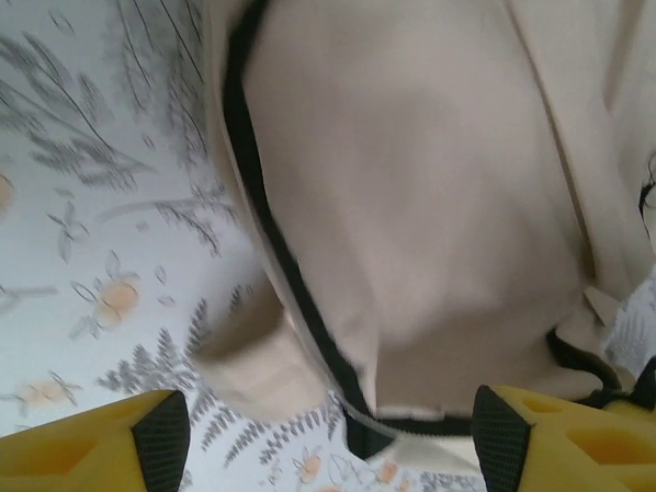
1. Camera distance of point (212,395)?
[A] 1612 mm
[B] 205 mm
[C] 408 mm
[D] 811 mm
B
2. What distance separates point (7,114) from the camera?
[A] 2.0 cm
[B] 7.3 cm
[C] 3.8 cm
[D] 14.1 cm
D
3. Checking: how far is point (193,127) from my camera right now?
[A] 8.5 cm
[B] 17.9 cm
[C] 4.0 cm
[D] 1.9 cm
B
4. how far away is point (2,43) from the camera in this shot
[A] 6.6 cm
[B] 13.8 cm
B
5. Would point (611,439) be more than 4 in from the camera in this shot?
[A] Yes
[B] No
B
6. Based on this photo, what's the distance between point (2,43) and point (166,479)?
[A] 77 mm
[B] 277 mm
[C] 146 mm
C
